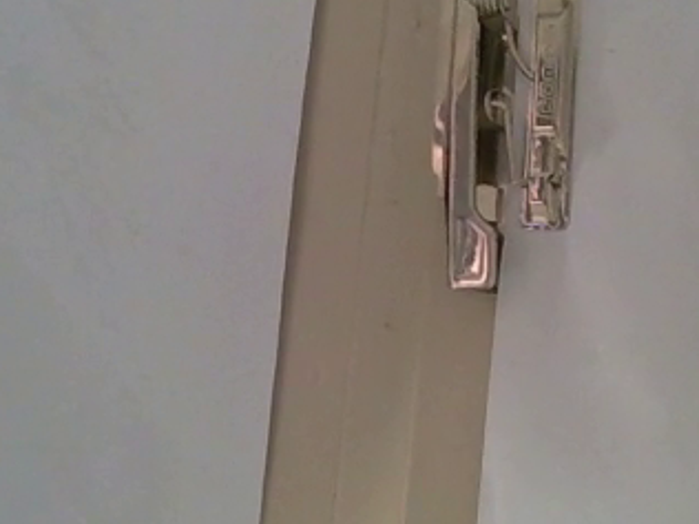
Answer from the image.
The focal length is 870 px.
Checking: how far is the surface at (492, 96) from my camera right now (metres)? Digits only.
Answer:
0.206
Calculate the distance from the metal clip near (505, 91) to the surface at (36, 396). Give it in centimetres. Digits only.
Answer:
15.7
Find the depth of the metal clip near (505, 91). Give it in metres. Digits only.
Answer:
0.205
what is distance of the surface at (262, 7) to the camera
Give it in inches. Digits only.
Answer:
9.5
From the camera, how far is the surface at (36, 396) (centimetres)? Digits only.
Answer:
25.5
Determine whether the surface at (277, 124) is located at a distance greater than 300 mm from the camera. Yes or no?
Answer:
No
